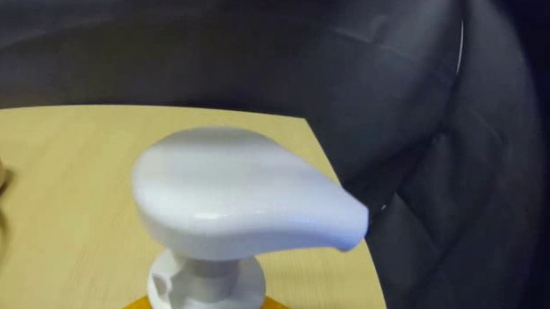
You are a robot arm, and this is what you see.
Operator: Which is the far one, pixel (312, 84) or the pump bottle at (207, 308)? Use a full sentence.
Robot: Checking pixel (312, 84) against the pump bottle at (207, 308), the farther from the camera turns out to be pixel (312, 84).
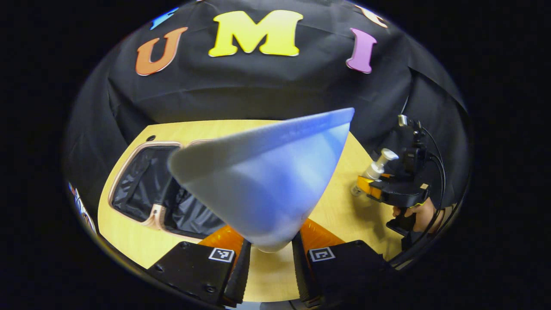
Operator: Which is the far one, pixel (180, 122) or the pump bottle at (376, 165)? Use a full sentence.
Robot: Checking pixel (180, 122) against the pump bottle at (376, 165), the farther from the camera turns out to be pixel (180, 122).
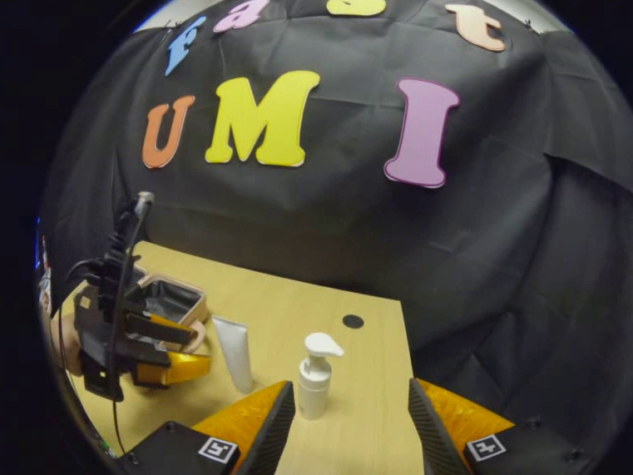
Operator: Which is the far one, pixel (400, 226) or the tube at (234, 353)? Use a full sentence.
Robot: Checking pixel (400, 226) against the tube at (234, 353), the farther from the camera turns out to be pixel (400, 226).
